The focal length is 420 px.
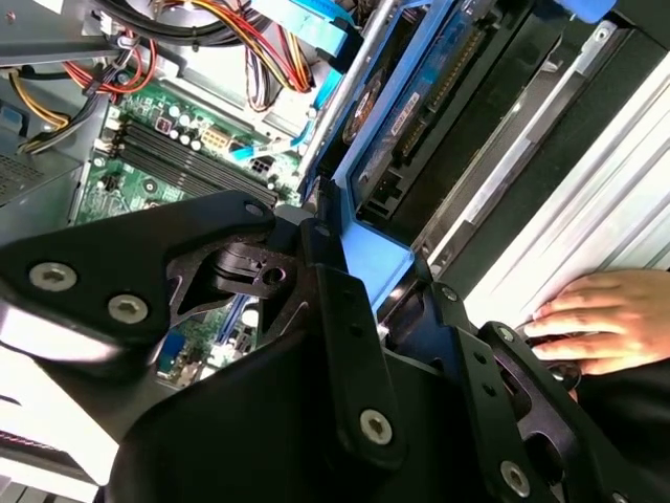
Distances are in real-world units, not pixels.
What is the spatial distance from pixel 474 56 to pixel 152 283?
0.118 meters

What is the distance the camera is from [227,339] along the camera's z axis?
42.3cm

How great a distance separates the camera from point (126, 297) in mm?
67

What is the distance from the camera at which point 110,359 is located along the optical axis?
6.2cm

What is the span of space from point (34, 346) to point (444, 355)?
0.263 ft

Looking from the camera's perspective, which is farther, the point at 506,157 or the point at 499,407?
the point at 506,157

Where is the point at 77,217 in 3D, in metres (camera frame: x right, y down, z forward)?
(-0.227, -0.028, 0.365)

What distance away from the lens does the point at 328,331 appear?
78mm

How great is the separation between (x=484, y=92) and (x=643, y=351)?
0.379 m

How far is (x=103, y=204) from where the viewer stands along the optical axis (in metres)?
0.360

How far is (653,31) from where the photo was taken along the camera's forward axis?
0.157m

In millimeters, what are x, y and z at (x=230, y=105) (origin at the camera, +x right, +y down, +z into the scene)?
(-82, -115, 328)

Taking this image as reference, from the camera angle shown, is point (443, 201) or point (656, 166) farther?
point (656, 166)

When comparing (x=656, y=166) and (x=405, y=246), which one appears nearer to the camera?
(x=405, y=246)

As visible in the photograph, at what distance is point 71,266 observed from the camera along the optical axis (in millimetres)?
67

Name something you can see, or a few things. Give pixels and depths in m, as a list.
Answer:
- disk (420, 94): 0.139 m

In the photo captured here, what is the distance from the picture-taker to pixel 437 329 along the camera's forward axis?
10.7 centimetres

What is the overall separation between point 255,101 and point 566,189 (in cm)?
28.0
